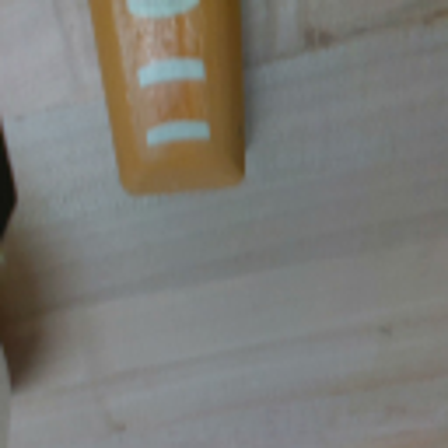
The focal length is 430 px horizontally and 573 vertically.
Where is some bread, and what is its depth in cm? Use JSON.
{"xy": [173, 92], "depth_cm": 13.3}
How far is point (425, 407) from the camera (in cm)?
24.0
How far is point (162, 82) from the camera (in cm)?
13.2
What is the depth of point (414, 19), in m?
0.152
